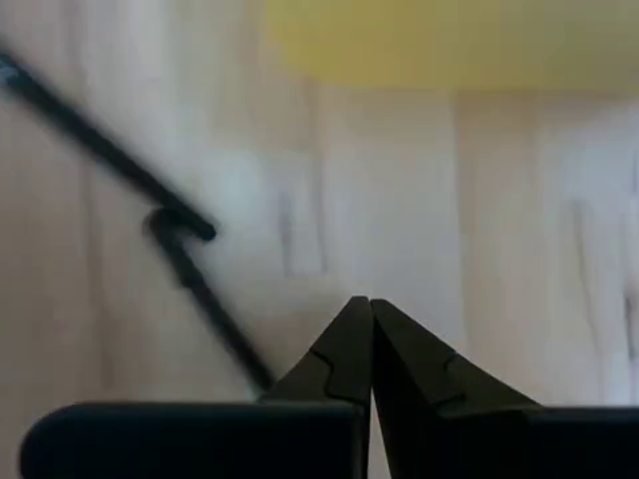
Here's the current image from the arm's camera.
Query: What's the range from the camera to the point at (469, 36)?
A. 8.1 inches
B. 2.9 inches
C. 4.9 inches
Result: C
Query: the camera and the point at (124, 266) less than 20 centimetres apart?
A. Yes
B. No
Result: A
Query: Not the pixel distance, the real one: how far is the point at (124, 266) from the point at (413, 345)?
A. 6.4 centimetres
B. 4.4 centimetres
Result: A
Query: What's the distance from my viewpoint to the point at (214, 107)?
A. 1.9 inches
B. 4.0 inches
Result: B
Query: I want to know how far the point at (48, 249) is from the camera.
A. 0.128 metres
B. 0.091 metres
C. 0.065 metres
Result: B
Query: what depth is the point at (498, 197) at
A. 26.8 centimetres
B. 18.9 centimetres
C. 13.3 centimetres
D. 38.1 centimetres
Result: C
